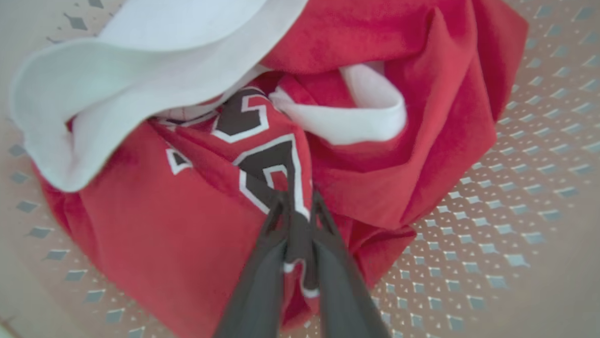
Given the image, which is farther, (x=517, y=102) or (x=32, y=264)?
(x=517, y=102)

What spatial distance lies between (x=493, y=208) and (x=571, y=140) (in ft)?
0.149

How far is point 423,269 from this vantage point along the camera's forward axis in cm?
13.3

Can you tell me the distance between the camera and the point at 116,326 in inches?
4.51

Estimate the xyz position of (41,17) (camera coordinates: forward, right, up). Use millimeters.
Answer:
(96, -108, 63)

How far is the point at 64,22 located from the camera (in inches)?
4.08

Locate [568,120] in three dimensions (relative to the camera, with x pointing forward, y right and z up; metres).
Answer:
(0.110, 0.128, 0.023)

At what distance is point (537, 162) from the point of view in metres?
0.115

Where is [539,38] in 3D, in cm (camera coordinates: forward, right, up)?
(12.3, 12.9, 7.0)

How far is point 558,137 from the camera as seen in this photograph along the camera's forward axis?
0.364 feet

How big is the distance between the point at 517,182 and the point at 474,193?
0.022 meters

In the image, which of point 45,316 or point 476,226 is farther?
point 476,226

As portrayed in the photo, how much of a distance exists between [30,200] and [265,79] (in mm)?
130

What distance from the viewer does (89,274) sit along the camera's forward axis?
0.121m

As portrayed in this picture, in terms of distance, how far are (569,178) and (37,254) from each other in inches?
9.38

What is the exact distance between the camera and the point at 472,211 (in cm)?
13.2

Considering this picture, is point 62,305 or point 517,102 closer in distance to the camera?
point 62,305

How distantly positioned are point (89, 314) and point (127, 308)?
1.6 cm

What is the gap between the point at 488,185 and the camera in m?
0.132

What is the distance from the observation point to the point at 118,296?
0.123m

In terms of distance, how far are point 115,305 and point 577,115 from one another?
0.239 m
